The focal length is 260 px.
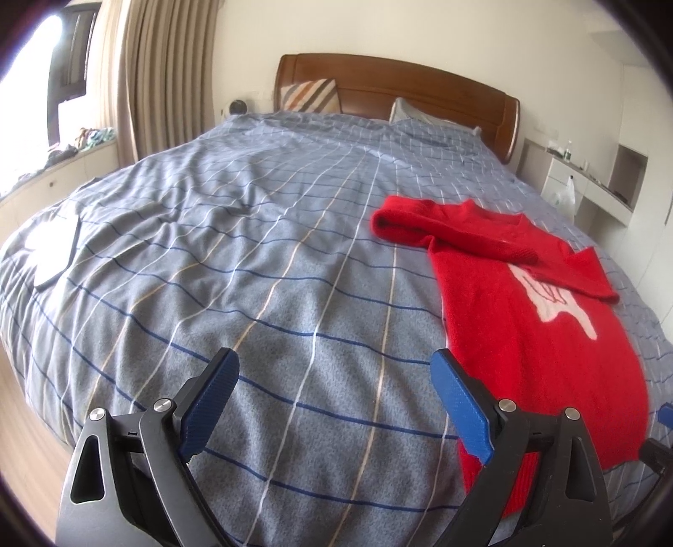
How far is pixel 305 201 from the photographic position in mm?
360

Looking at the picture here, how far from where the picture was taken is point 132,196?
1.131 feet

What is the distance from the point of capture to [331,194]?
0.386 m

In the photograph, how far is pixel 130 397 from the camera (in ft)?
0.369

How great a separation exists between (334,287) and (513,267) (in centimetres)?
23.9

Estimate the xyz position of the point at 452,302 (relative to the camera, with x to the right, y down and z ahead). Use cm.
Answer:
(10.2, 2.0, 20.5)

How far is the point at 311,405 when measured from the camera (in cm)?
14.0

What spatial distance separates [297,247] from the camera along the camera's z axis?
24.7cm

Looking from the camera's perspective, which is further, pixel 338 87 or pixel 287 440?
pixel 338 87

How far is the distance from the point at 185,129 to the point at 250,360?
7.416ft

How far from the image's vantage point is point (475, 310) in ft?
0.657

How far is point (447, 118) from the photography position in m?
1.387

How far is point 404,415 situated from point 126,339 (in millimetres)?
194

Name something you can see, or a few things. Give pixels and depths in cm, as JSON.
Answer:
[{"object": "sweater", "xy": [543, 337], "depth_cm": 17.5}, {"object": "bare checked bedcover", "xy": [253, 253], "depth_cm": 24.8}]

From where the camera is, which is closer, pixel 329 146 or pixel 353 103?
pixel 329 146

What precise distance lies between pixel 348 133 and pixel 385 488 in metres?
1.221

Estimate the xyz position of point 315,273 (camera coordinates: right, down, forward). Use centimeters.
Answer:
(-1.5, -0.5, 22.1)

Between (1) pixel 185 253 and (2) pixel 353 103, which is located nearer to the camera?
(1) pixel 185 253
